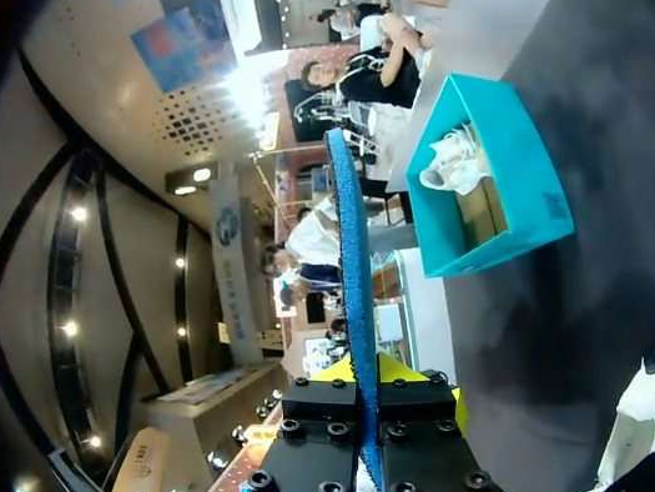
- estimated 3D distance, the point at (x=277, y=319) to the point at (x=408, y=63) (m): 6.88
- estimated 3D distance, the point at (x=147, y=310) to the point at (x=389, y=123) (m): 5.76
- estimated 3D distance, the point at (x=201, y=222) to the point at (x=444, y=417) (m): 7.50
- closer: the point at (x=444, y=417) or the point at (x=408, y=63): point at (x=444, y=417)
